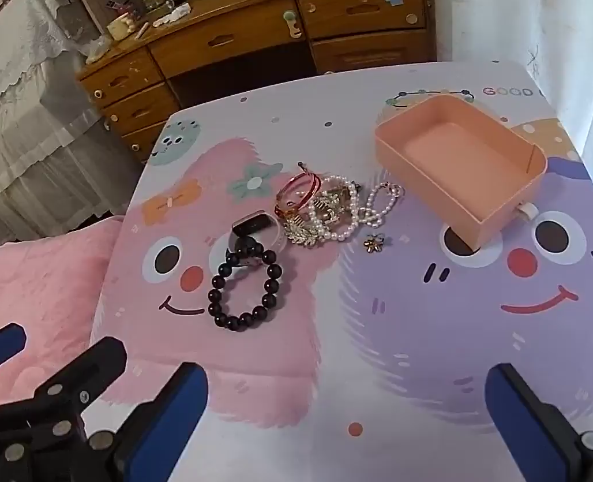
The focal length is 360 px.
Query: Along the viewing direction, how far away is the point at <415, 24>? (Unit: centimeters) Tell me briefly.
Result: Close to 80 cm.
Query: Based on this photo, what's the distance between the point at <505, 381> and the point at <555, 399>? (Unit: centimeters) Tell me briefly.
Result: 22 cm or so.
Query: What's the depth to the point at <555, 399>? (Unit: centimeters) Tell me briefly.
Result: 22 cm, roughly.
